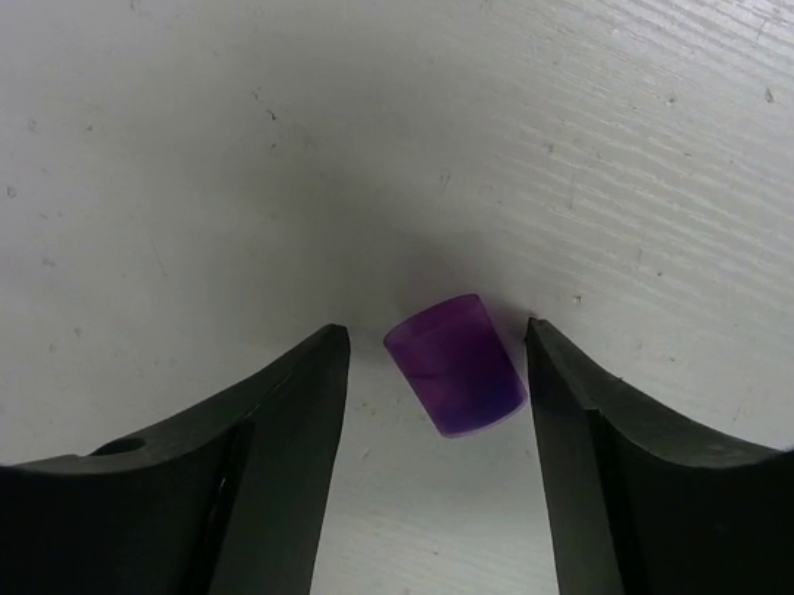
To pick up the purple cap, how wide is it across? Roughly 0.026 m.
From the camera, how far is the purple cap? Roughly 0.143 m.
